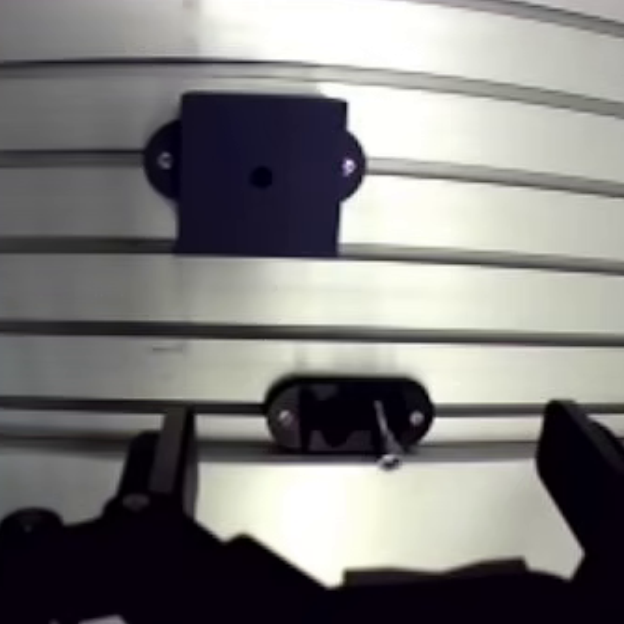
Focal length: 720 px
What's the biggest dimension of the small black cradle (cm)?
10.5
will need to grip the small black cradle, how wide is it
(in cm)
4.8
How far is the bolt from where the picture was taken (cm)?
42.7
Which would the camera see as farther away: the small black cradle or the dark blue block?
small black cradle
